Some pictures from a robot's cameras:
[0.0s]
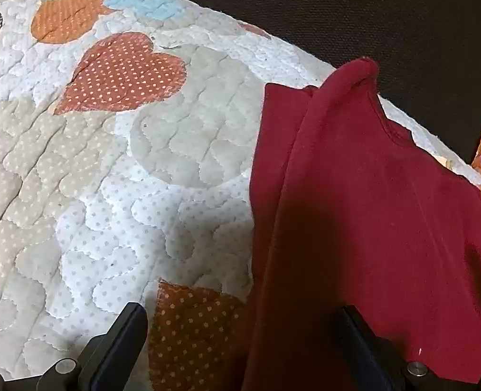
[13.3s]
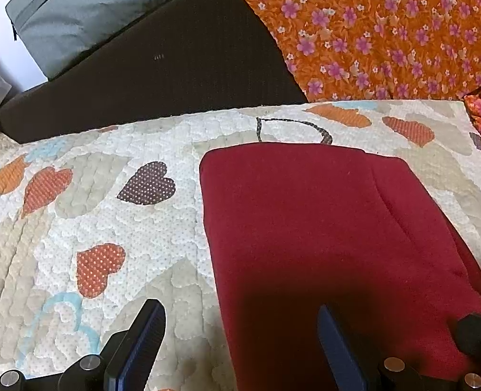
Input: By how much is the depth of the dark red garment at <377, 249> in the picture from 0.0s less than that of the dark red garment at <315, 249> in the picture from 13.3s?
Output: 37 mm.
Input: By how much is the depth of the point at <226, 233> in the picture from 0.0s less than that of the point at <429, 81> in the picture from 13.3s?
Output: 353 mm.
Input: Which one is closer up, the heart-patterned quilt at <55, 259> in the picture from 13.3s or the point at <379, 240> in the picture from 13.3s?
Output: The point at <379, 240> in the picture from 13.3s.
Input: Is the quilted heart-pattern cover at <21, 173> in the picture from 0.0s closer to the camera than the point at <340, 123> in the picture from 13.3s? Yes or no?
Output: Yes.
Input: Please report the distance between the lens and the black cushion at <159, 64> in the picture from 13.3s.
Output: 471 mm.
